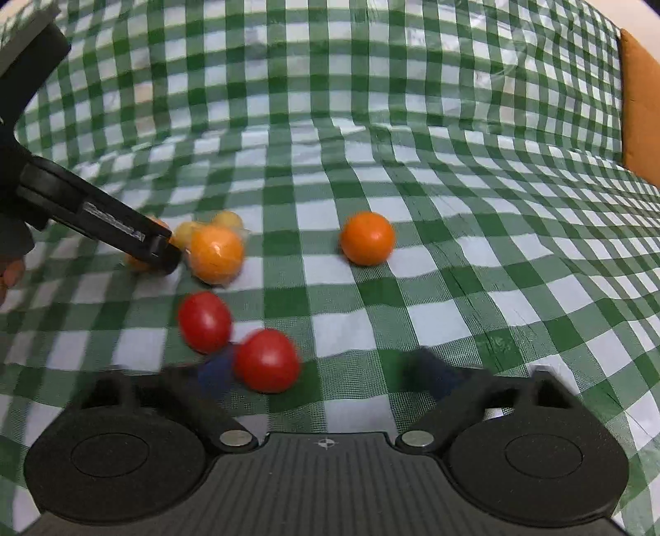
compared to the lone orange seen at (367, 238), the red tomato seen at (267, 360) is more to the left in this shot.
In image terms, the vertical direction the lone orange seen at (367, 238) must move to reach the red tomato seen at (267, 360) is down.
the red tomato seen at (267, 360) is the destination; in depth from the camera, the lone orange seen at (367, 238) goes closer
